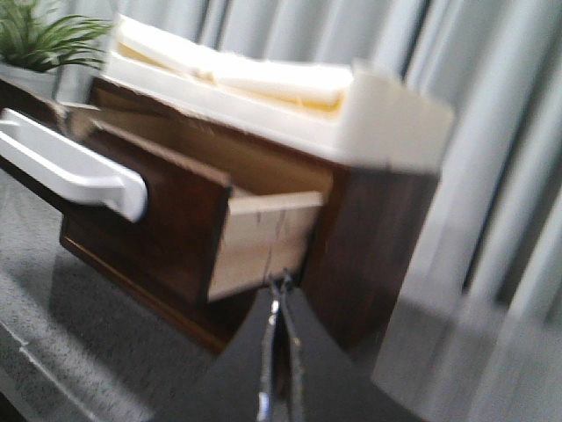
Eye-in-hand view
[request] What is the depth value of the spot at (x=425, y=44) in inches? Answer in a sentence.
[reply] The spot at (x=425, y=44) sits about 31.3in away.
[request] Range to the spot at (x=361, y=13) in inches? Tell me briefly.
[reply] Close to 34.6in.
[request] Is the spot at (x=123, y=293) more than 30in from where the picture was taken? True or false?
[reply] false
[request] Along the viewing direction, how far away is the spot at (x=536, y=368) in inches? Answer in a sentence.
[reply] The spot at (x=536, y=368) sits about 21.4in away.
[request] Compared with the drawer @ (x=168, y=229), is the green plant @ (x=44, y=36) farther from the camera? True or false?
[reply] true
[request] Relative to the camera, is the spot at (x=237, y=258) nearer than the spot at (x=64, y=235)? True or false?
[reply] true
